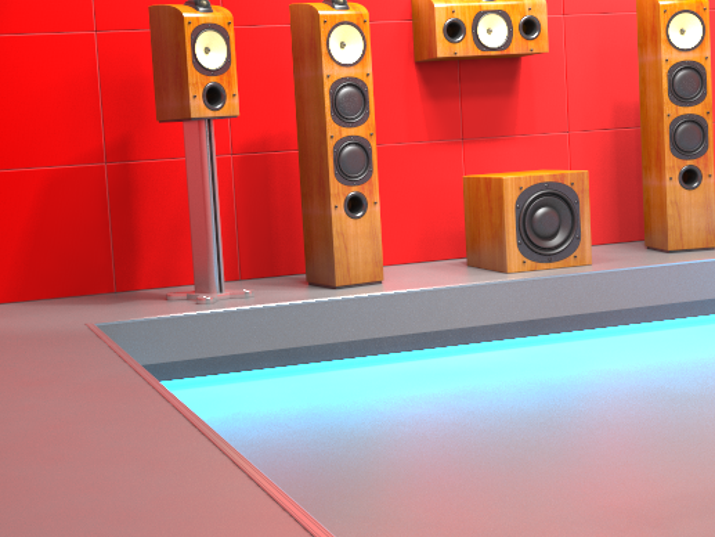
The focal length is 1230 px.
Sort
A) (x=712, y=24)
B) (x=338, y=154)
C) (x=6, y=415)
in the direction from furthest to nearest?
(x=712, y=24) → (x=338, y=154) → (x=6, y=415)

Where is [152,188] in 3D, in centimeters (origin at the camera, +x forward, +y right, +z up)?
(472, -80, 31)

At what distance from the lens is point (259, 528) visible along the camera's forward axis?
5.82ft

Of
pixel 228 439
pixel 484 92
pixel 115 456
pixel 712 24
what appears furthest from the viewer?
pixel 712 24

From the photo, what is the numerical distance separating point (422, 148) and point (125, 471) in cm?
317

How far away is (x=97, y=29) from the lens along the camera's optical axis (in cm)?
460

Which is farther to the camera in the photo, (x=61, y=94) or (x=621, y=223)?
(x=621, y=223)

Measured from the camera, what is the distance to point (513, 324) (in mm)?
4654

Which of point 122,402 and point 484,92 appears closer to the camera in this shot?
point 122,402

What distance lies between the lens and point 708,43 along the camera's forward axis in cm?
490

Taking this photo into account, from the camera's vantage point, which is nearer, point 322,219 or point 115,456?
point 115,456

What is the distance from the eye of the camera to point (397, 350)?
177 inches

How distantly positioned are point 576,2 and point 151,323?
97.1 inches

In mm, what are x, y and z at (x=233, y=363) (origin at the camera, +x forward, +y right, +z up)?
(4281, -437, -332)

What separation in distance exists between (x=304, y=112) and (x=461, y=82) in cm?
93

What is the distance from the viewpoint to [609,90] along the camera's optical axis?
5387mm

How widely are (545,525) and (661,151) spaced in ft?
9.06

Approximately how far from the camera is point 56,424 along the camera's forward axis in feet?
8.23

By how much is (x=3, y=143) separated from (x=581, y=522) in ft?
9.35

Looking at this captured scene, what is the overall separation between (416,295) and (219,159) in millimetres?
1051

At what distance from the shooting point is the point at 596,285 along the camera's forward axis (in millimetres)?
4534

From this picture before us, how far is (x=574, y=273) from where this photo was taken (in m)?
4.49

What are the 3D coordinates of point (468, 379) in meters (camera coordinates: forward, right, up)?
(3.95, 0.35, -0.36)
